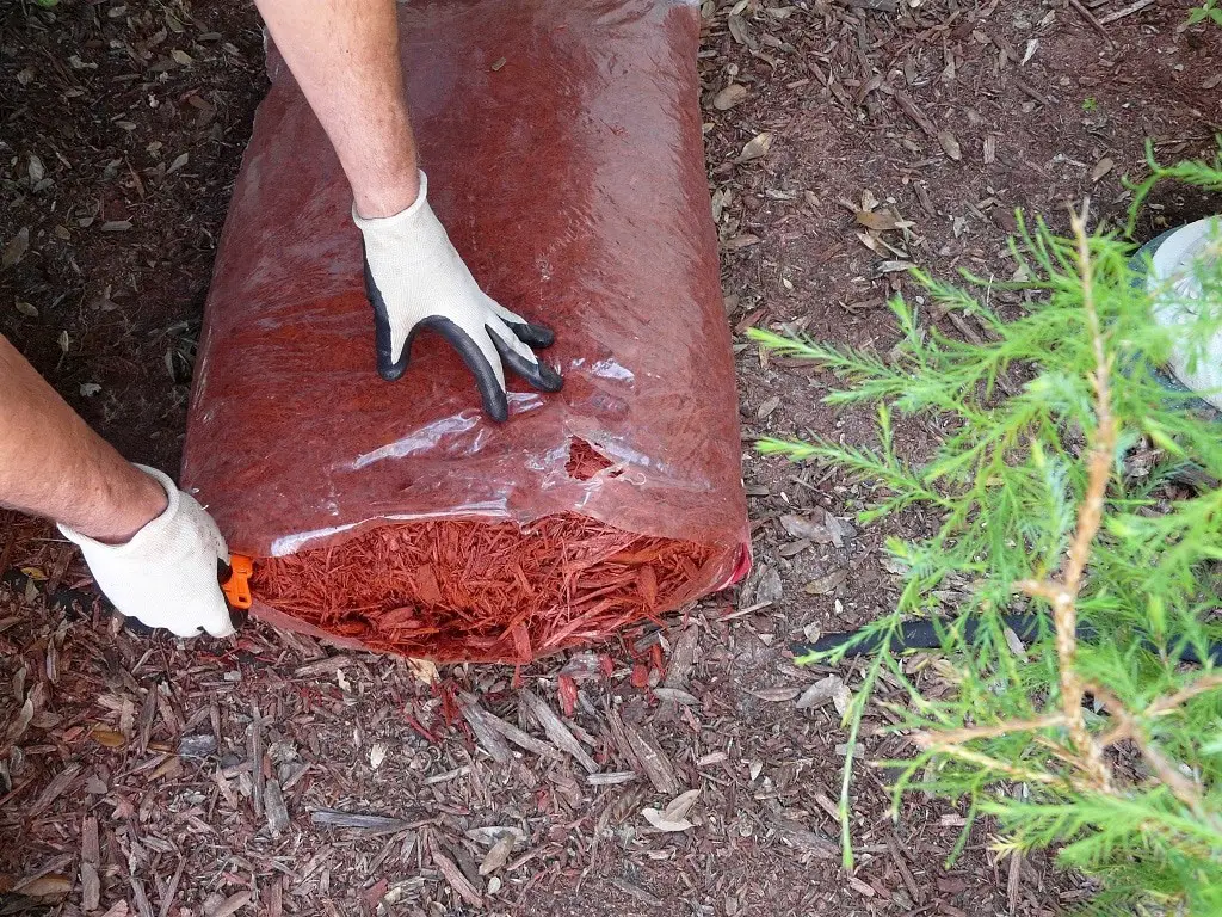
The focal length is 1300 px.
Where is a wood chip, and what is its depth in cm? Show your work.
Pixel: (255, 758)
Endpoints: (253, 702), (257, 816)
Size in the image = sqrt((257 - 253)**2 + (816 - 702)**2) = 114 px
Real size ~ 10.3 cm
Distance = focal length * real size / size in the image = 1300 * 10.3 / 114 = 117.5 cm
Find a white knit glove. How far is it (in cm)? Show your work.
Pixel: (443, 305)
Endpoints: (352, 209), (543, 391)
Size in the image = sqrt((543 - 352)**2 + (391 - 209)**2) = 264 px
Real size ~ 20.4 cm
Distance = focal length * real size / size in the image = 1300 * 20.4 / 264 = 100.5 cm
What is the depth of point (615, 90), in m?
1.157
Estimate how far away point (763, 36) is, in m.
1.475
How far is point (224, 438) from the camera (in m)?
1.070
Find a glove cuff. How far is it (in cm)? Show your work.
Pixel: (148, 535)
Endpoints: (91, 553), (181, 505)
Size in the image = sqrt((181 - 91)**2 + (553 - 505)**2) = 102 px
Real size ~ 7.9 cm
Distance = focal length * real size / size in the image = 1300 * 7.9 / 102 = 100.7 cm
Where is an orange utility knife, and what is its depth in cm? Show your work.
Pixel: (236, 588)
Endpoints: (234, 554), (240, 627)
Size in the image = sqrt((240 - 234)**2 + (627 - 554)**2) = 73 px
Real size ~ 6.1 cm
Distance = focal length * real size / size in the image = 1300 * 6.1 / 73 = 108.6 cm
